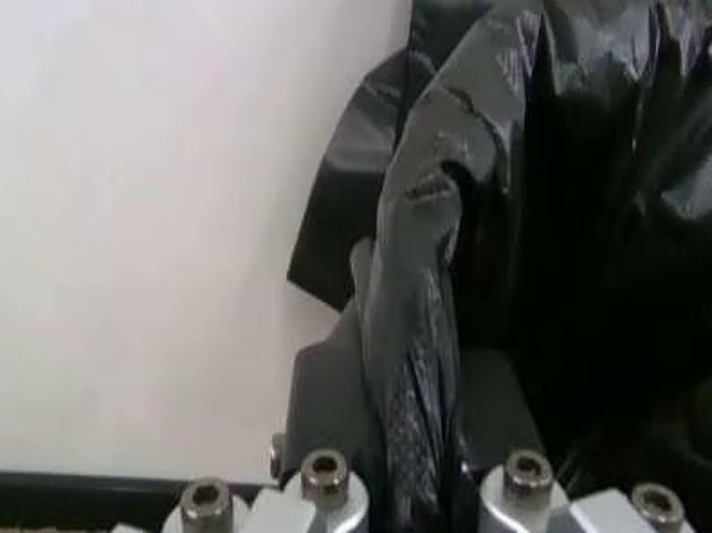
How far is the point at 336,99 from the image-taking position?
38.5cm

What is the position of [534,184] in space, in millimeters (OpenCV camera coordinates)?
(45, -15, 150)

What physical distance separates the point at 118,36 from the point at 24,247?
13.1cm

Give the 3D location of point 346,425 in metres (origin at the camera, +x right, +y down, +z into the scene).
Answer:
(-0.002, 0.022, 0.108)

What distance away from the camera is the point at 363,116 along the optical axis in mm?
361

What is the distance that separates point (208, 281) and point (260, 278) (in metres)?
0.04

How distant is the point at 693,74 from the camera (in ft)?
0.52

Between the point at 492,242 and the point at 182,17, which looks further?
the point at 182,17

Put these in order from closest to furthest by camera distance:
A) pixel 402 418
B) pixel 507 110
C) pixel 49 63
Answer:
pixel 402 418 < pixel 507 110 < pixel 49 63

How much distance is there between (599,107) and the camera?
148mm

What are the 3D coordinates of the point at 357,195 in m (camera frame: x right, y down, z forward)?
(0.001, -0.033, 0.365)

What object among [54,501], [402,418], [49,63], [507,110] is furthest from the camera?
[54,501]

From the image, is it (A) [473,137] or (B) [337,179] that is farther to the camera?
(B) [337,179]

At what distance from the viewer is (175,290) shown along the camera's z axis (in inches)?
16.80

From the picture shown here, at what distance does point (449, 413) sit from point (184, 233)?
1.084 ft

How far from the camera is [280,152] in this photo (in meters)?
0.39

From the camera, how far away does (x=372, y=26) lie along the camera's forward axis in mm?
364

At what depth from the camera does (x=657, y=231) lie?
16.4 cm

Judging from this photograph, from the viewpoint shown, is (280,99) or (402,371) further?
(280,99)

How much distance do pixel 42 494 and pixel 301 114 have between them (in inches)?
12.92

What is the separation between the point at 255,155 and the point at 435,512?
0.32m

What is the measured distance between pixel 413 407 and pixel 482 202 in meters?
0.04

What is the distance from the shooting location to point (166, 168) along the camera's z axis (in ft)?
1.26
